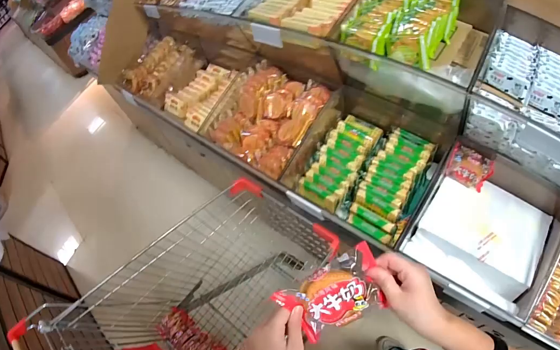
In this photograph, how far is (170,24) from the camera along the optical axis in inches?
47.37

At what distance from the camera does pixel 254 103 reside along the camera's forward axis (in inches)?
33.38

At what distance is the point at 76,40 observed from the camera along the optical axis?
61.60 inches

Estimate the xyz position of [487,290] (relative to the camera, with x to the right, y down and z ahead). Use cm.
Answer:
(43.1, 24.1, 56.4)

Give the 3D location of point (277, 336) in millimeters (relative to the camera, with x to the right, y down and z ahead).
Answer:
(-6, 174, 330)

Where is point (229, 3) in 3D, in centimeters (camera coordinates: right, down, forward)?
(-15.4, -48.7, 85.2)

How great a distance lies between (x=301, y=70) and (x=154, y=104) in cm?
55.3

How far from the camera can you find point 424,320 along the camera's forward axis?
0.980 ft

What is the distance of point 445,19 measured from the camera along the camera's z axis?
571mm

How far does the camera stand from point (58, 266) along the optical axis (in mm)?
1570

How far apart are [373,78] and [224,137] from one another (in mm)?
412

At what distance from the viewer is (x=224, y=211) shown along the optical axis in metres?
0.966

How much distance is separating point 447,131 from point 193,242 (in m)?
0.740

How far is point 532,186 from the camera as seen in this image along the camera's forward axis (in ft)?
1.929

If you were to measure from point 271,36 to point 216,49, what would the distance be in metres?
0.489

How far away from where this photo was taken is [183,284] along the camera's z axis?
3.233ft
